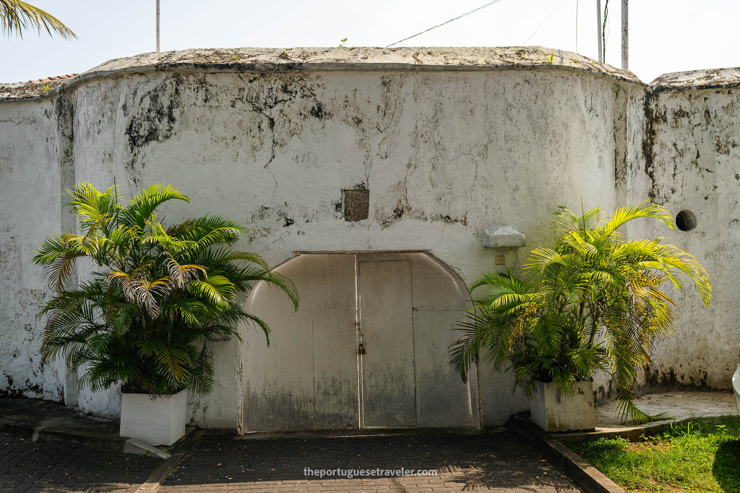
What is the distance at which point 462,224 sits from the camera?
6573mm

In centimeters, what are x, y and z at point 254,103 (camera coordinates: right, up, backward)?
(-128, 159, -645)

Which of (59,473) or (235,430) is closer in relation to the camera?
(59,473)

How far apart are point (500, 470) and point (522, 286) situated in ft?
5.87

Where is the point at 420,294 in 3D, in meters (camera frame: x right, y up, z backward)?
(0.64, -0.61, -7.37)

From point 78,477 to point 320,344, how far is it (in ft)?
9.87

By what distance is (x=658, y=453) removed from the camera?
5.39m

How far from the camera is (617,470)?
16.6ft

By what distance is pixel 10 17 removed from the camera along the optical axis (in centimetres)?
869

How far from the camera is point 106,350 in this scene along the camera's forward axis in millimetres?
5598

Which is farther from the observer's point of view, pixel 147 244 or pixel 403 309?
pixel 403 309

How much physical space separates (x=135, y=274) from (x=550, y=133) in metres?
4.66

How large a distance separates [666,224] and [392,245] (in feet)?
12.3

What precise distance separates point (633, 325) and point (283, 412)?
4187mm

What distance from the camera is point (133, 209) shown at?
5.73 metres

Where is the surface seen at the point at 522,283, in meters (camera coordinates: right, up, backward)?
(1.61, -0.39, -6.11)

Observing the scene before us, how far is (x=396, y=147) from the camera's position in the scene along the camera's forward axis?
6.50m

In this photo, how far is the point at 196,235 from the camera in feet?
19.1

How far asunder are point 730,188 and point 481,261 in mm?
3662

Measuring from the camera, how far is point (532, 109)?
6574 millimetres
